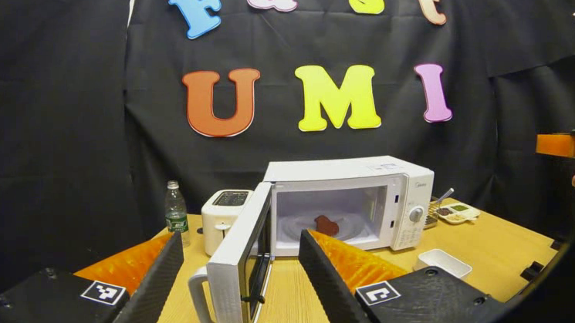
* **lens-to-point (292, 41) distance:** 34.6 inches
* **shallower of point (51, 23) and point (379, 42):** point (51, 23)
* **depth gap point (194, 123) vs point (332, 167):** 9.9 inches
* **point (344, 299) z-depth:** 3.3 inches
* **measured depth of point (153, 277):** 3.6 inches
